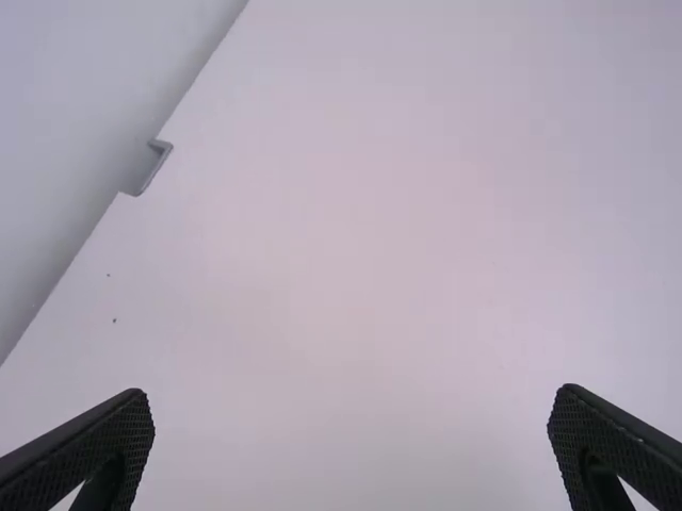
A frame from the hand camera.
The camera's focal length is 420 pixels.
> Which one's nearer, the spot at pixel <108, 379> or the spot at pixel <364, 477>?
the spot at pixel <364, 477>
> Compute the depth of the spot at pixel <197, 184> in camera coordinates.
around 0.394 m
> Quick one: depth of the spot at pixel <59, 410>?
around 0.340 m
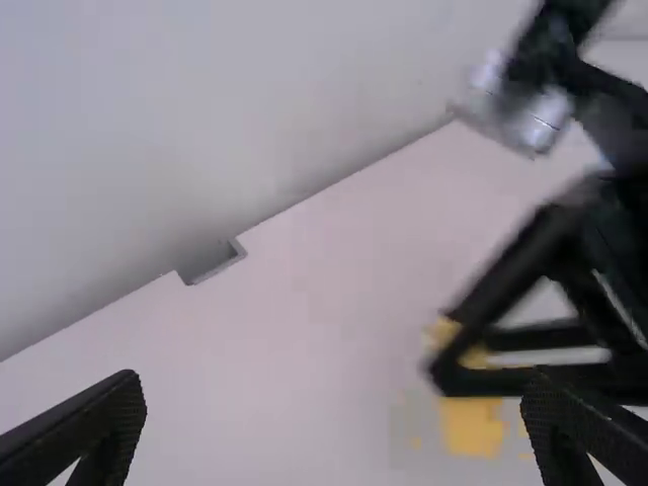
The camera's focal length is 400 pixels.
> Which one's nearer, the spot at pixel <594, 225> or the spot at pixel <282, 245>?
the spot at pixel <594, 225>
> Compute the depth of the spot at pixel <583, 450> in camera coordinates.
around 0.074 m
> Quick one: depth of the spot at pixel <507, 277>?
around 0.135 m
